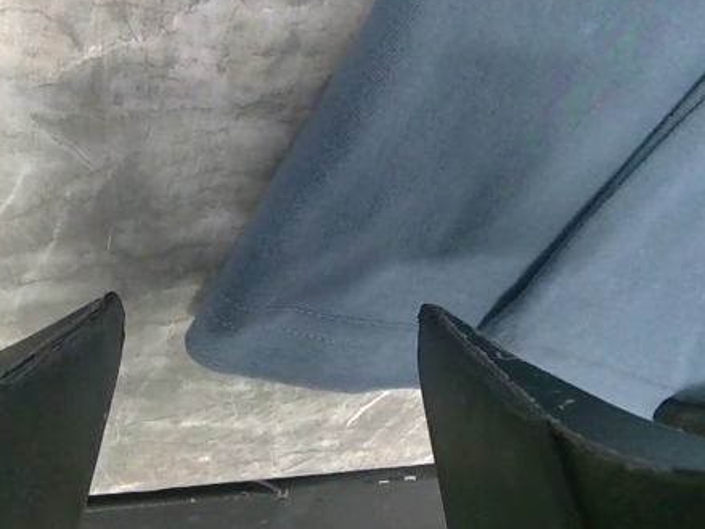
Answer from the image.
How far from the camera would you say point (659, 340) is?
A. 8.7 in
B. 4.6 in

A.

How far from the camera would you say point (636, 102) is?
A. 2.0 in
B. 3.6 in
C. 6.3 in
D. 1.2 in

C.

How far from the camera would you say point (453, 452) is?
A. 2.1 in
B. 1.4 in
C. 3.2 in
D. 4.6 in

D.

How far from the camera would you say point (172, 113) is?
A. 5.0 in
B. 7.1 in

A.

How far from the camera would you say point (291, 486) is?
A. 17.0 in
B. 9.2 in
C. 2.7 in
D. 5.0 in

B.

